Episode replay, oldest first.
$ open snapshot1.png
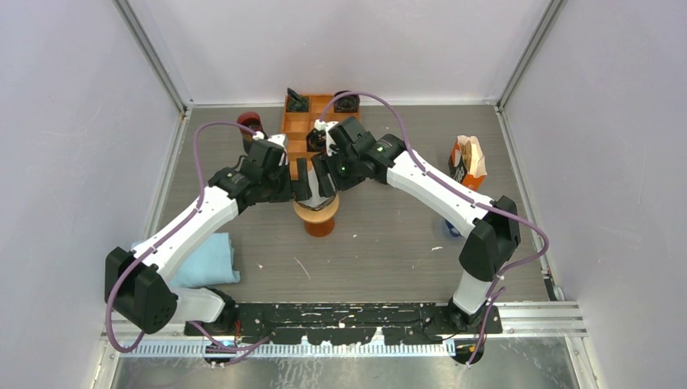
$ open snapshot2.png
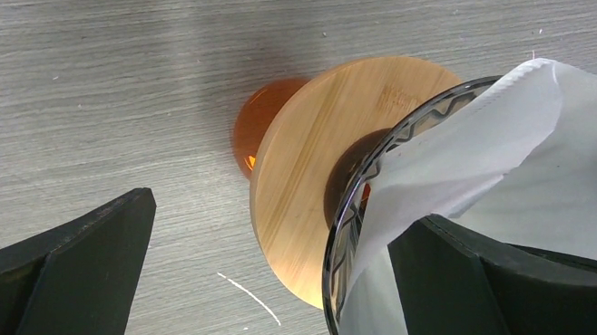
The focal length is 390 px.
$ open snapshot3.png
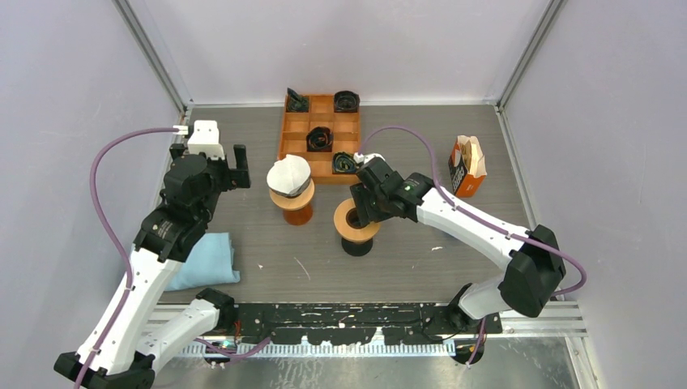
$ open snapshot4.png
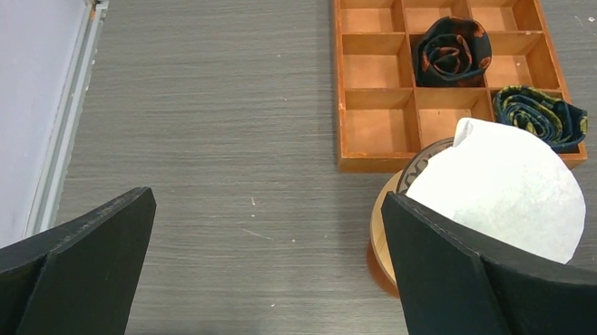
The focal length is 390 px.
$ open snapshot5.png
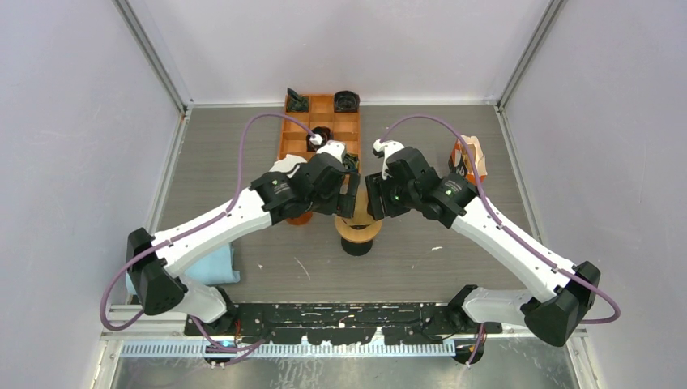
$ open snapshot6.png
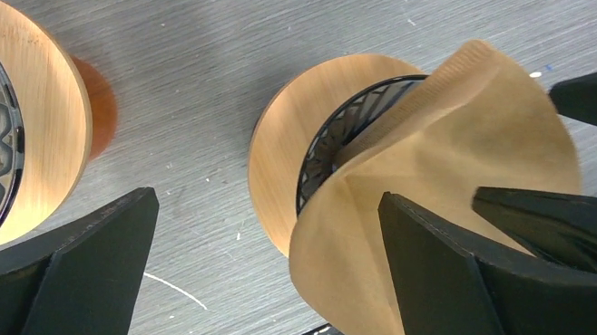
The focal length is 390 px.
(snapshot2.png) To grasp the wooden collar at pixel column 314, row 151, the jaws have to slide right.
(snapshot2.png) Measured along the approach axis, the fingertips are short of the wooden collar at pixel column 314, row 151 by 20 millimeters.
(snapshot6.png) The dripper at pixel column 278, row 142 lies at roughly 194 millimeters from the camera.
